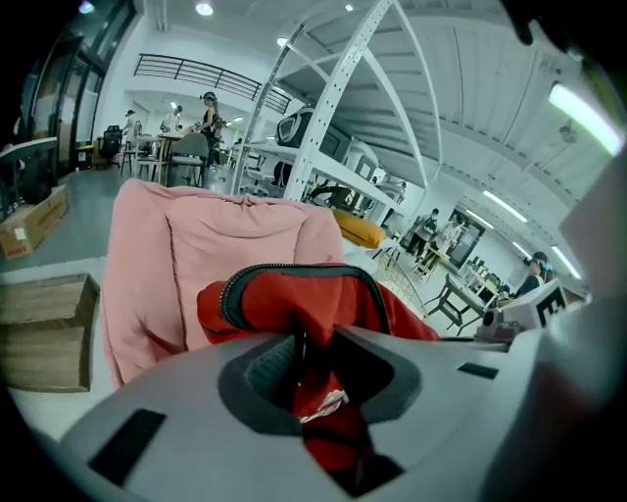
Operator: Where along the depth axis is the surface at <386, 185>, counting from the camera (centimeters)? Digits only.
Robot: 161.0
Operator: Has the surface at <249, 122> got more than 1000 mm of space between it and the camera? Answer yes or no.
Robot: No
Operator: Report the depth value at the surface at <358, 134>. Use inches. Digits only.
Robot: 40.0
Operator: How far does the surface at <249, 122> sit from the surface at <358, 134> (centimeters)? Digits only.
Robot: 86.9
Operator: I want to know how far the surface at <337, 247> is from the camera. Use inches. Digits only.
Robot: 18.9
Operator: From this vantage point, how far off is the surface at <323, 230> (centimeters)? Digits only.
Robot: 48.0
